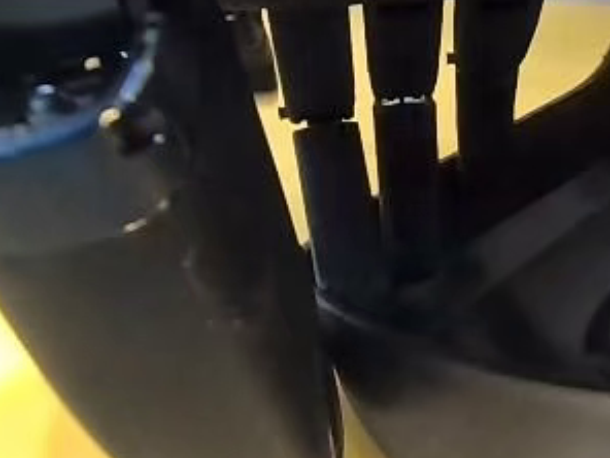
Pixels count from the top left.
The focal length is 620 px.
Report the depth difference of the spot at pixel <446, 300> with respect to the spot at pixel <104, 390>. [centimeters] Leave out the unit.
4.3
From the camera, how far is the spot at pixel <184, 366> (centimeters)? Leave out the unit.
6.9
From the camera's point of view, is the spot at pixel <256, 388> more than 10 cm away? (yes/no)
No
